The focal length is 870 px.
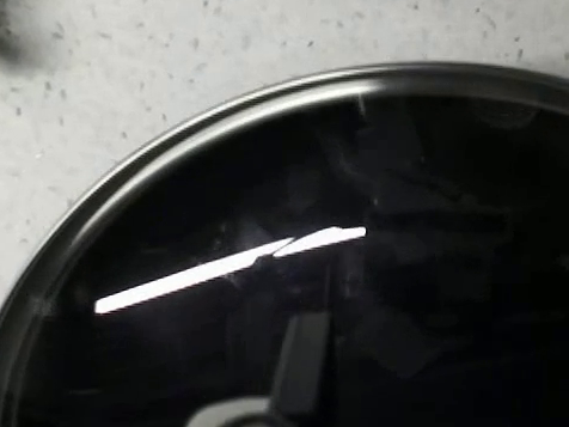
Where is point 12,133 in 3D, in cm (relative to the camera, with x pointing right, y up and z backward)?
(-9.0, 2.7, -31.1)

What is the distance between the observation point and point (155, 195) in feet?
0.781

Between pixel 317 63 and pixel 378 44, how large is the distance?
2.1 centimetres

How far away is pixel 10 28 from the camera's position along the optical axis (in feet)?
0.987

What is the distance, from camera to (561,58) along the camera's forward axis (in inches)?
11.00

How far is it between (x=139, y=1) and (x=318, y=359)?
0.186 m

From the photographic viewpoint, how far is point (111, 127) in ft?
1.005

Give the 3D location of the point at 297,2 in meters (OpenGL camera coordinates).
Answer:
(0.005, 0.068, -0.286)

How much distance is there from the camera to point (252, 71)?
29.5cm

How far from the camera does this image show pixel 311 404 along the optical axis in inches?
4.92

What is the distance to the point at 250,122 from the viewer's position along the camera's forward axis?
231 millimetres

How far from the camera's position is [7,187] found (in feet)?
1.042

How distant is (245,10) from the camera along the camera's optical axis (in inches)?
11.37

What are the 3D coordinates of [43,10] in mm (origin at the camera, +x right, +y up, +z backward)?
(-76, 65, -298)
